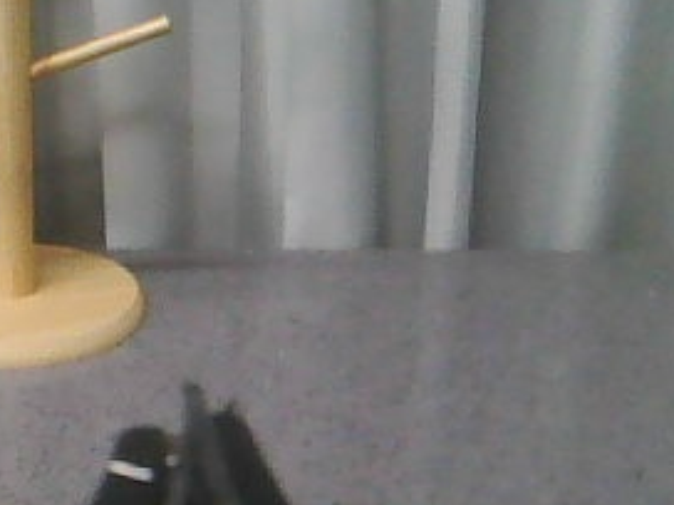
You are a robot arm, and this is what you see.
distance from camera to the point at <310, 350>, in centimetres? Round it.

Roughly 65 cm from the viewpoint.

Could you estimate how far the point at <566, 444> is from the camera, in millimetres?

The camera is 576 mm from the point at <566, 444>.

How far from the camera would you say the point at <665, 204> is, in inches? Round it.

Approximately 33 in.

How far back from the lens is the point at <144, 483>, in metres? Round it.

The camera is 0.10 m from the point at <144, 483>.

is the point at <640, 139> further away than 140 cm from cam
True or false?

false

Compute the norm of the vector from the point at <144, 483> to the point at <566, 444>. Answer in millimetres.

About 495 mm, straight-line.

